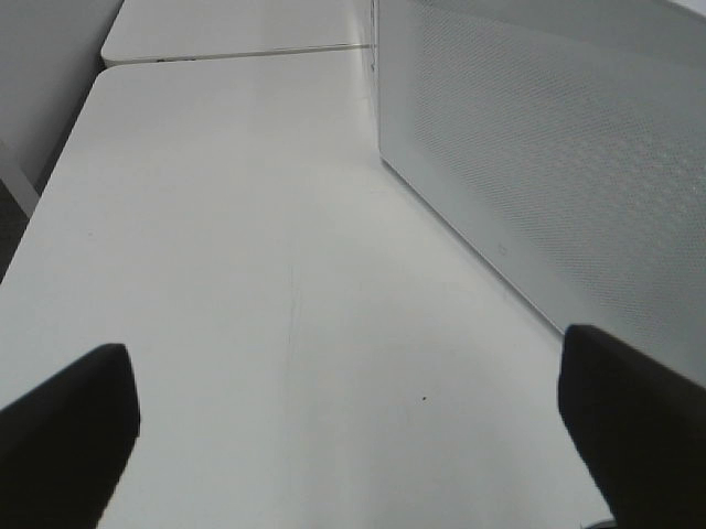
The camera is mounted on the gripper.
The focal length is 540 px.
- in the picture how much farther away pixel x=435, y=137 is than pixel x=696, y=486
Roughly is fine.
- 365 mm
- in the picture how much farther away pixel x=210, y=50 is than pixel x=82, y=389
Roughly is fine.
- 629 mm
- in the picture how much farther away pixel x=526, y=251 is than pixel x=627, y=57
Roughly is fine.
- 138 mm
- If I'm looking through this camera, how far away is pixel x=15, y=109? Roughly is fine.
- 573 mm
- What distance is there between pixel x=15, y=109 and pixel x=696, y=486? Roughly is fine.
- 658 mm
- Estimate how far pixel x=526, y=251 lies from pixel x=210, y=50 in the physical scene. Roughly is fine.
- 524 mm
